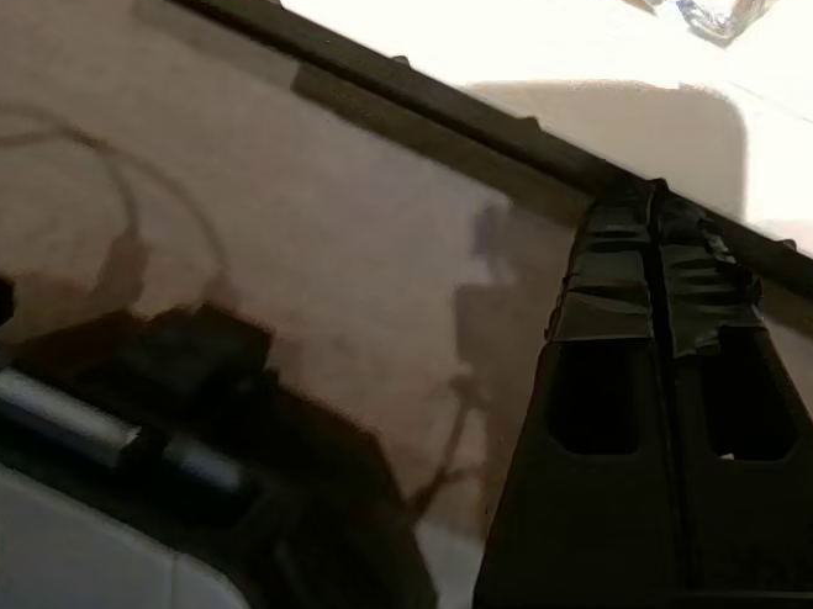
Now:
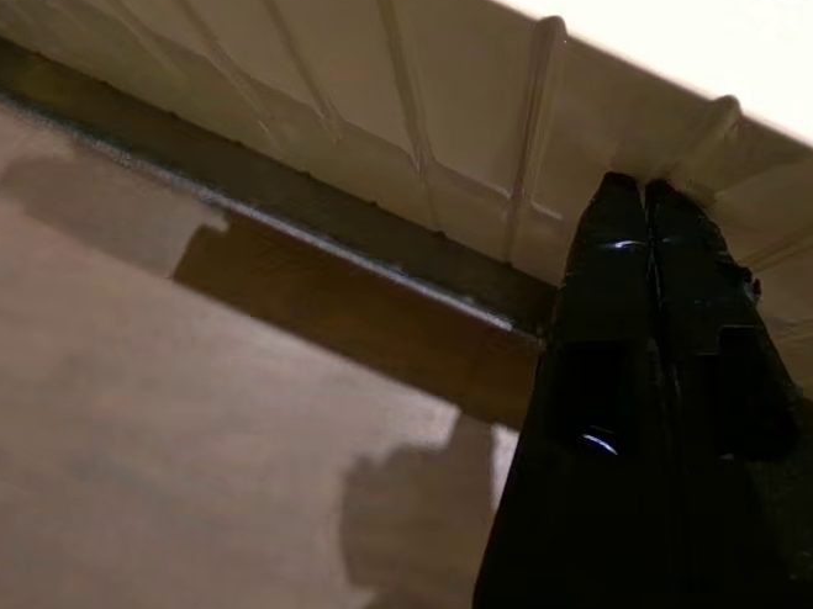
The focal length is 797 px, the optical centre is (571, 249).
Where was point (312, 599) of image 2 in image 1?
[505, 217]
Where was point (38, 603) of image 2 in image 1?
[287, 207]
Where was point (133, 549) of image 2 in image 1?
[357, 168]
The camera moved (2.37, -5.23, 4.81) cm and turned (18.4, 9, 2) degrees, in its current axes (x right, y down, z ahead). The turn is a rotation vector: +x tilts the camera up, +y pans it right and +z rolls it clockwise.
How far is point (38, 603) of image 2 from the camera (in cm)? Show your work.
Same point in image 1: (287, 207)
Lens distortion: too large to triangulate
Depth ≈ 44.1 cm
